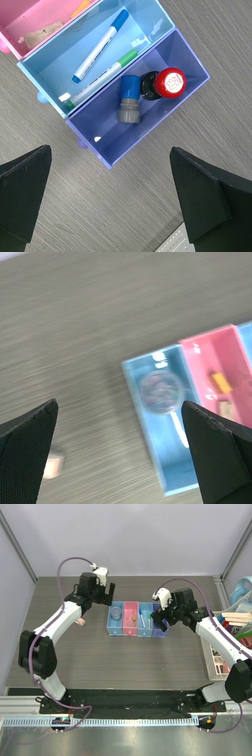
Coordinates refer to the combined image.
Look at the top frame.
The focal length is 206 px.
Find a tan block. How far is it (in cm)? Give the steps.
Pixel: (41, 34)
Endpoints: (26, 43), (52, 23)
Apparent span = sqrt((52 - 26)^2 + (43 - 23)^2) = 33 px
Real span: about 4.4 cm
Distance from the camera = focal length * real span / apparent span = 206 * 4.4 / 33 = 27.5 cm
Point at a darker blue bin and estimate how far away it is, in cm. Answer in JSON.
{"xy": [102, 134], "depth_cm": 30.1}
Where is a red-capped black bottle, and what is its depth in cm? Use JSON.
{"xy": [165, 84], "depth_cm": 23.3}
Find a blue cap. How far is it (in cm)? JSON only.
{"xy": [101, 46], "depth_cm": 28.0}
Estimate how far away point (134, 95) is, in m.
0.275
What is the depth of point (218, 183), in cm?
8.2
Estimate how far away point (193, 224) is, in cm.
10.6
